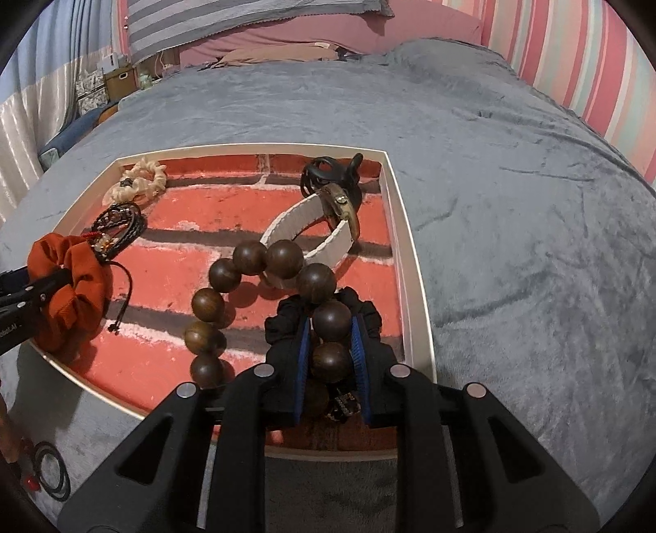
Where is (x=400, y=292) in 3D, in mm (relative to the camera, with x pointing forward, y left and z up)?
(156, -46, -20)

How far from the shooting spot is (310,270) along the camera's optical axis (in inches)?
4.70

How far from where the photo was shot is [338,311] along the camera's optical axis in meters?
0.115

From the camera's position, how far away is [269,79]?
603 mm

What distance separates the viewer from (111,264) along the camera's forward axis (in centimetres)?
15.9

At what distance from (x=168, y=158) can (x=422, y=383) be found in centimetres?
30.5

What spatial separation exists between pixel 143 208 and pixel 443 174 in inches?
13.29

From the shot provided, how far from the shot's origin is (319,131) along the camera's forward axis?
1.053 feet

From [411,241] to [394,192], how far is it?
0.190 ft

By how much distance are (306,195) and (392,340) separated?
0.454ft

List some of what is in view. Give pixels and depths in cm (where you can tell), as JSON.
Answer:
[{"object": "white-strapped watch", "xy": [316, 233], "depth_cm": 19.3}, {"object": "black scrunchie", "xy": [283, 324], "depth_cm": 12.6}, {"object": "wooden bead bracelet", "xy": [246, 270]}]

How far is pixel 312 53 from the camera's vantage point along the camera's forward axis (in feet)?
3.352

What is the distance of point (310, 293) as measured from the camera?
0.388 ft

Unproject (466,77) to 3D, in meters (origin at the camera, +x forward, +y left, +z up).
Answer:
(0.515, -0.406, 0.540)

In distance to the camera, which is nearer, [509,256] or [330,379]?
[330,379]

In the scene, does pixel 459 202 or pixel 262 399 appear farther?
pixel 459 202

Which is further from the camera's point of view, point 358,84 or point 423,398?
point 358,84

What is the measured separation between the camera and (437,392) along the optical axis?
69mm
